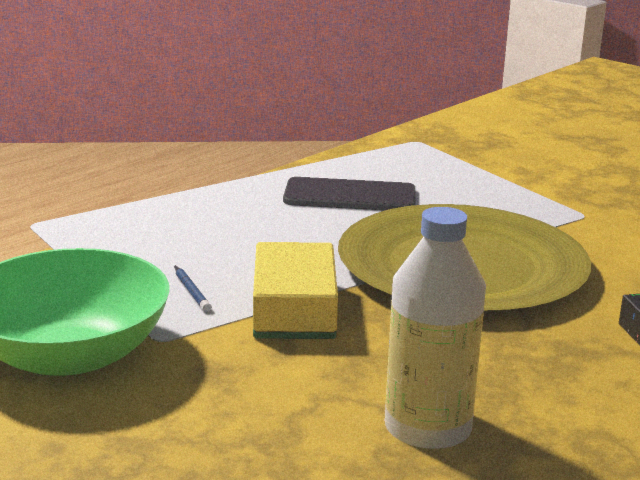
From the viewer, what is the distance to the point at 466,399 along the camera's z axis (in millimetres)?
768

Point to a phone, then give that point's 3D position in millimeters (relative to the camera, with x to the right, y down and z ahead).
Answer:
[348,193], at (31, -50, 1187)

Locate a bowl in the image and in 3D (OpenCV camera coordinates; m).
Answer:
[76,308], at (-0.205, 0.058, 0.926)

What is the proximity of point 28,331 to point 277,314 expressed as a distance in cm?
20.4

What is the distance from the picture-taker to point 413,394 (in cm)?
76.0

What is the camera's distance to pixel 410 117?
3.882m

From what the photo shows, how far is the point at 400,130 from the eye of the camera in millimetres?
1418

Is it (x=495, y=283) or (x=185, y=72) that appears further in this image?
(x=185, y=72)

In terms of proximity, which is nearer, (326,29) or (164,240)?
(164,240)

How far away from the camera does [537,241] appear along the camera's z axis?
1078mm

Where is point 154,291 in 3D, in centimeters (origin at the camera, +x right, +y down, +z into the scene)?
(-13.5, 4.2, 89.9)

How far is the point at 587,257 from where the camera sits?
103.6cm

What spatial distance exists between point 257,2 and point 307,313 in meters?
2.900

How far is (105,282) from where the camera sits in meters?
0.932

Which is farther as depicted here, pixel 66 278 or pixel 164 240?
pixel 164 240

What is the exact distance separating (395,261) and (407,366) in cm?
29.5

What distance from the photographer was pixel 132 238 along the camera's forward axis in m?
1.085

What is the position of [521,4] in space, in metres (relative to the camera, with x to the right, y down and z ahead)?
(0.682, -0.797, 3.720)

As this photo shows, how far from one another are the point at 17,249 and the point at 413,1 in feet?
5.194
